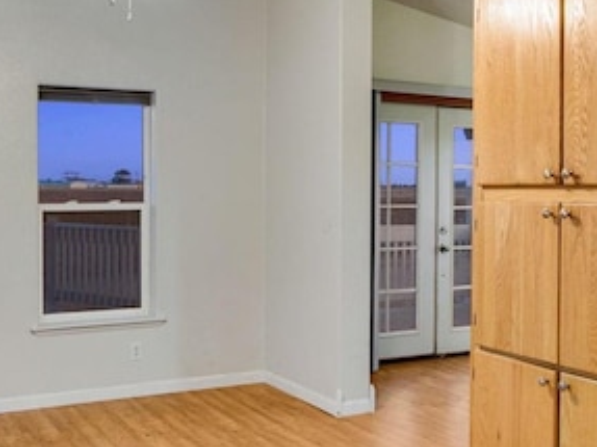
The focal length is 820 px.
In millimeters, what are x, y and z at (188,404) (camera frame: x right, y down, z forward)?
(-700, 1146, 5097)

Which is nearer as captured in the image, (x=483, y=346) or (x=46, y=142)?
(x=483, y=346)

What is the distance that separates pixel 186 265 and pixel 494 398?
306cm

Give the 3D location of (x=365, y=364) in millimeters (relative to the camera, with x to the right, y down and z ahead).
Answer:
(396, 857, 4954)

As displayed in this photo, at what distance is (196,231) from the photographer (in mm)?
5489

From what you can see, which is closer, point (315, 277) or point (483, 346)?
point (483, 346)

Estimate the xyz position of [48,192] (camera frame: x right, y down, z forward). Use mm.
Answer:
(-1573, -195, 5060)

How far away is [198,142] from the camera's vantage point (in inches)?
216

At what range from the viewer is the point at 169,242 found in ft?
17.7

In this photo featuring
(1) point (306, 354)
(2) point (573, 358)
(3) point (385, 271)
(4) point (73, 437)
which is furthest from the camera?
(3) point (385, 271)

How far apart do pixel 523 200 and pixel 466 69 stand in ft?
13.7

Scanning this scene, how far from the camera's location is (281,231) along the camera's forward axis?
216 inches

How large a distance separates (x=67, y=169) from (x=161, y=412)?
1.65 meters

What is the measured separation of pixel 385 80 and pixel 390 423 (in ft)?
8.69

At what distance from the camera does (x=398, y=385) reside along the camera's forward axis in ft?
18.8

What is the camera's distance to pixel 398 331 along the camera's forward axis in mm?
6493

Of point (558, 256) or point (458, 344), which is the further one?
point (458, 344)

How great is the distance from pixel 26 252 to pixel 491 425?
10.4 feet

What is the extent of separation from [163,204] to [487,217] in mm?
2992

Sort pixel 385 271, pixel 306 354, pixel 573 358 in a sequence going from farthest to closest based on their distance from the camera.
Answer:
1. pixel 385 271
2. pixel 306 354
3. pixel 573 358

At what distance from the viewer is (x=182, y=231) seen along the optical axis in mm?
5435

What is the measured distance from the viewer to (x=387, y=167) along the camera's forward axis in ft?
20.8

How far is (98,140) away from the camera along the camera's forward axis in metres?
5.29
